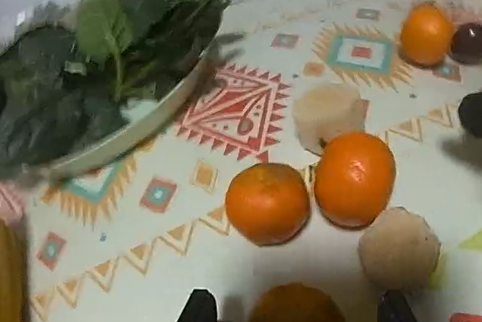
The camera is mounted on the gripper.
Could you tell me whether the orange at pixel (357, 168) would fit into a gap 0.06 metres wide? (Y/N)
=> Y
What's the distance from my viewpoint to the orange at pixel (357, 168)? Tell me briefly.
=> Along the camera's viewing axis, the orange at pixel (357, 168) is 0.134 metres out.
